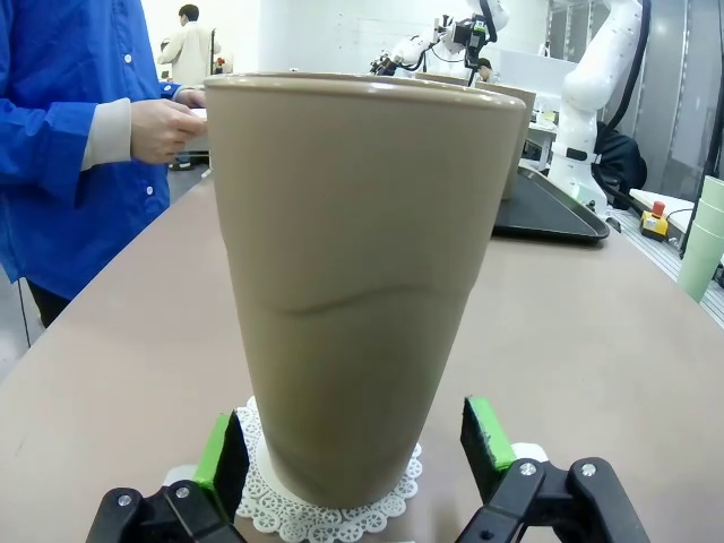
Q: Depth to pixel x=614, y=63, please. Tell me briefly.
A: Pixel x=614, y=63 lies at roughly 74.4 cm from the camera.
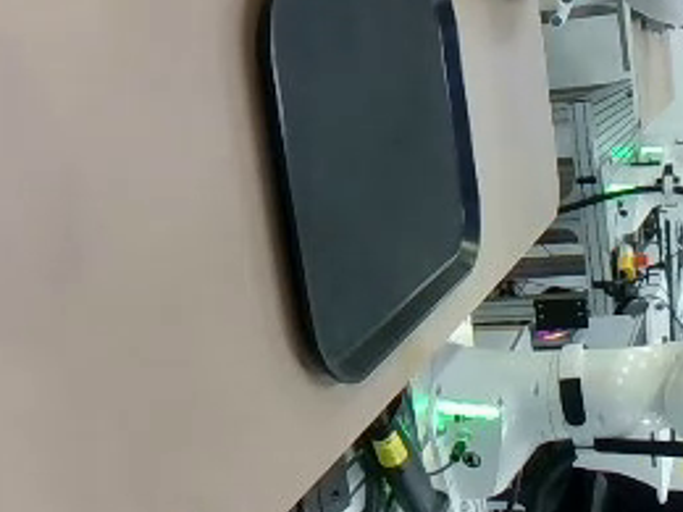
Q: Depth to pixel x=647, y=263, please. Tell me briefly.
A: Pixel x=647, y=263 lies at roughly 264.3 cm from the camera.
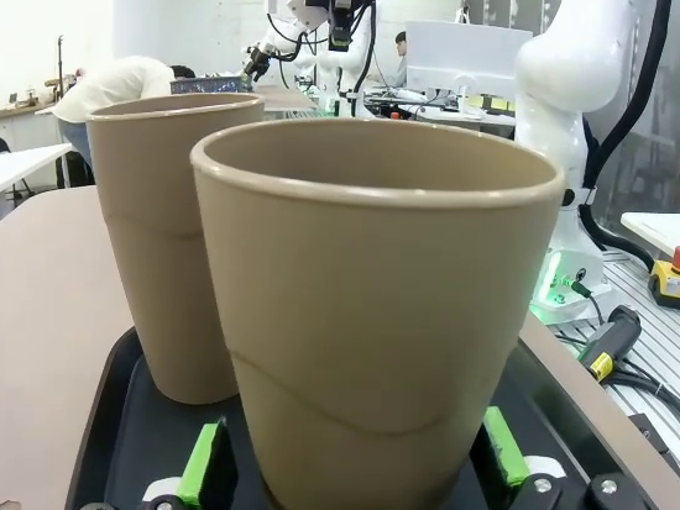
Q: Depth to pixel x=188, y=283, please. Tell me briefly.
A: Pixel x=188, y=283 lies at roughly 19.6 cm from the camera.
